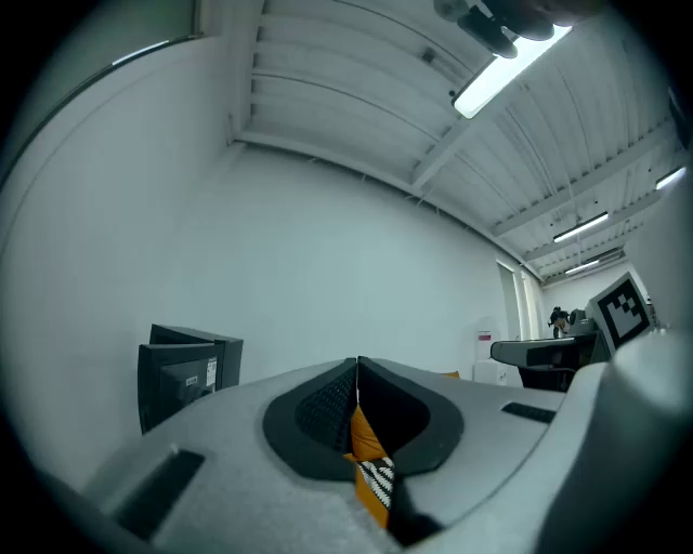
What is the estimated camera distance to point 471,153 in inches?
47.64

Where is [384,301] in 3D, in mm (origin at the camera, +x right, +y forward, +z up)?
(289, 1292, -193)

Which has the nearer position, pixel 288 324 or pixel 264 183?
pixel 288 324

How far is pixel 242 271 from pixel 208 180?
0.91m

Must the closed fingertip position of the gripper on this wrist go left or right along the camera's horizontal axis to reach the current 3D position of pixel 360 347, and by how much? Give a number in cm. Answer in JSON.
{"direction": "right", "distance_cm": 7.1}

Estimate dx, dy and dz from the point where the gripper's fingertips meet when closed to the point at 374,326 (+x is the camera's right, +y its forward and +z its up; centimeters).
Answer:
(18.2, 109.2, -31.7)

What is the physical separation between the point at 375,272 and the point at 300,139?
1456 mm

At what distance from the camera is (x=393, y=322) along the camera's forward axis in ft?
4.15

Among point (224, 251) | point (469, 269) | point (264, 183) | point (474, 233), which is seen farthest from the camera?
point (474, 233)

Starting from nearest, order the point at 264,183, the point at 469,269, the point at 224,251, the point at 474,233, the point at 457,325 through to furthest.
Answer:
the point at 224,251, the point at 264,183, the point at 457,325, the point at 469,269, the point at 474,233

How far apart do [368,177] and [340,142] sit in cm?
49.1

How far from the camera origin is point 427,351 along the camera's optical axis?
1304 millimetres

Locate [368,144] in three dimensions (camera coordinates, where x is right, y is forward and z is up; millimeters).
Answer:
(195, 1357, 1325)

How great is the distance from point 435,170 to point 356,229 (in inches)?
41.54

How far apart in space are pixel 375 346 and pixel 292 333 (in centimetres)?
60.0

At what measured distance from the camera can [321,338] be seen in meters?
1.05

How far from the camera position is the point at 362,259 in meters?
1.33

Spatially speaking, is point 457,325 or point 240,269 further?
point 457,325

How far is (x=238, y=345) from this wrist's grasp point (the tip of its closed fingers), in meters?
0.96

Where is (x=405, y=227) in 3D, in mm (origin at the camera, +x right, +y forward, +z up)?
(590, 1622, 521)

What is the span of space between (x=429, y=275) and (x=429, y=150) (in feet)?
4.27

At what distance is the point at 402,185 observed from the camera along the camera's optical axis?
1607 mm

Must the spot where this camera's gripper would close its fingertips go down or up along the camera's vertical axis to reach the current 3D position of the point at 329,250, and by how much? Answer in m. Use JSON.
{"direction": "up", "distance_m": 0.262}

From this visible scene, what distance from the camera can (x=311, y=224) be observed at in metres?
1.25

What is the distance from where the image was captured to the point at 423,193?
1.66m

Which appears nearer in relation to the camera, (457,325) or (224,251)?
(224,251)

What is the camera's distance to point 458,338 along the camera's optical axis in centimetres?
148.5
